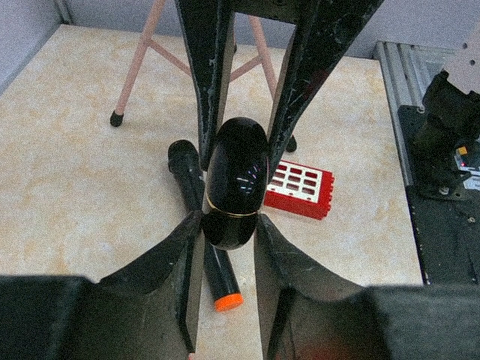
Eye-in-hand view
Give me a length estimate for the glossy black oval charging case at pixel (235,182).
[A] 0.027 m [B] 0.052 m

B

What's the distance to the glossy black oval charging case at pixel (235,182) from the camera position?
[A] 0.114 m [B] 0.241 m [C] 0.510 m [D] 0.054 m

A

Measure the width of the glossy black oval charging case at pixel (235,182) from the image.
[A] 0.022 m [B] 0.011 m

A

